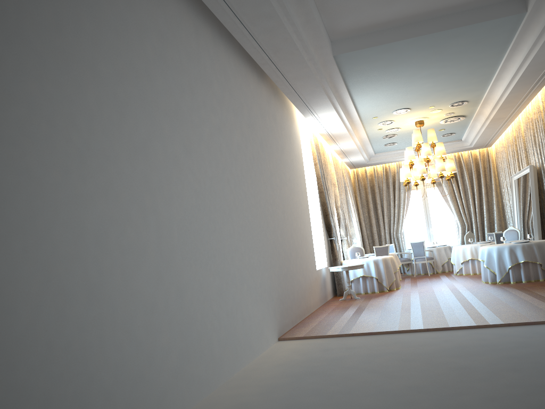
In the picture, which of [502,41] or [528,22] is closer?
[528,22]

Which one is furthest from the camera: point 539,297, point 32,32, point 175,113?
point 539,297

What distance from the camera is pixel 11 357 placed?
2.43 meters

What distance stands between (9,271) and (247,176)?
14.0 feet

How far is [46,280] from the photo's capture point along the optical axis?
273 centimetres

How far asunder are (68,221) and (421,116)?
10.9 metres

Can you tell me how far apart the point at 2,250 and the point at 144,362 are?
1.52m

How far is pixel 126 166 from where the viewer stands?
12.1 ft

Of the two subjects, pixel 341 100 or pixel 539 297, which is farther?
pixel 341 100

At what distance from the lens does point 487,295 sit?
28.8 ft

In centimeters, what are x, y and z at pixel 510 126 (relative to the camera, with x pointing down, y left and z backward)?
(-229, -697, -1385)

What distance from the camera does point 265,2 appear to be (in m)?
5.38

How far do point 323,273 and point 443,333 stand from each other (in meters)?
5.01

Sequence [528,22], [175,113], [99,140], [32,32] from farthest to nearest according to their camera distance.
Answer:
[528,22], [175,113], [99,140], [32,32]

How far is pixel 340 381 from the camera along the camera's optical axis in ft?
14.6

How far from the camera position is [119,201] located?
11.6 ft

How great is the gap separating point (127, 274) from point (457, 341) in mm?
3988

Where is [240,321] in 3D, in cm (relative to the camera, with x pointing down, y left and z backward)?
(138, 37, -555)

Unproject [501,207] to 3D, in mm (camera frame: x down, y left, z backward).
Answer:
(103, -8038, -16558)

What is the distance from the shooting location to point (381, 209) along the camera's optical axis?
17702 millimetres

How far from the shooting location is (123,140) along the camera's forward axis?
3.70 m

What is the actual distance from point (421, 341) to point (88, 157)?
14.5 ft

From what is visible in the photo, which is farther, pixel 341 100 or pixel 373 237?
pixel 373 237
